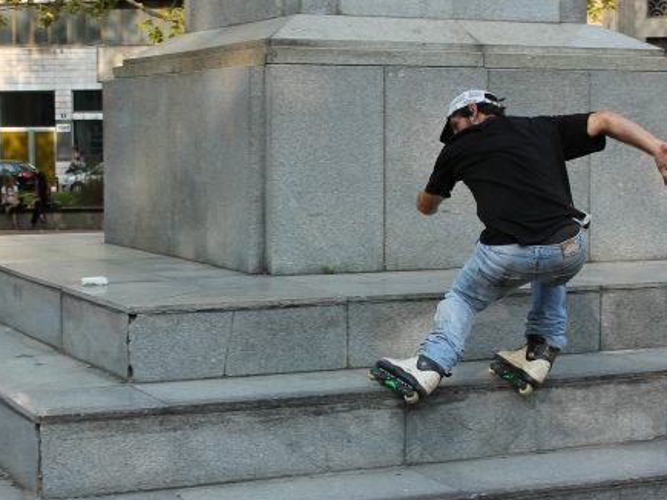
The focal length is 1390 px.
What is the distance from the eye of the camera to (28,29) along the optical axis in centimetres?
4894

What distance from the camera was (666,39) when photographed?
44.3 metres

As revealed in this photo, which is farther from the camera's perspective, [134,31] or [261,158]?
[134,31]

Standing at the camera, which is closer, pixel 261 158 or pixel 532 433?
pixel 532 433

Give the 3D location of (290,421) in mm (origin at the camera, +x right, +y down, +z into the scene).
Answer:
(-185, 735, 5950)

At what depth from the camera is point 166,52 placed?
9.37 metres

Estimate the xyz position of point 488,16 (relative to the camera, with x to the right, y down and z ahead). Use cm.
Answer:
(98, -148, 883)

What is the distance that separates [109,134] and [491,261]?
14.9 ft

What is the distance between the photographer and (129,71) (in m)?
9.76

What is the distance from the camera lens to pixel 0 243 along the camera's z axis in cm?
1044

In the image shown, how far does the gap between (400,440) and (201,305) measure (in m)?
1.10

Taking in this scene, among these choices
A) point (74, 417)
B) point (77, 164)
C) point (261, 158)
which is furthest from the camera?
point (77, 164)

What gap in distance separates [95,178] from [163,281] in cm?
2387

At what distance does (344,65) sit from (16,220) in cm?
2147

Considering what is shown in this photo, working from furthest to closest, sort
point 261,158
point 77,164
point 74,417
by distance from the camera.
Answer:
point 77,164, point 261,158, point 74,417

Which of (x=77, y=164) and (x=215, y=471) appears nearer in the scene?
(x=215, y=471)

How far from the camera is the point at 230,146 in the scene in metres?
8.09

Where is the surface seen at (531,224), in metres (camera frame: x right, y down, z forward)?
(0.87, -0.11, 6.14)

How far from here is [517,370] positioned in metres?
6.38

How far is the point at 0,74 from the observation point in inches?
1912

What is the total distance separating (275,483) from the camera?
230 inches

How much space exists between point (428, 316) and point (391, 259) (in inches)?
49.0

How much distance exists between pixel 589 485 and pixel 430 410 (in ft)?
2.51
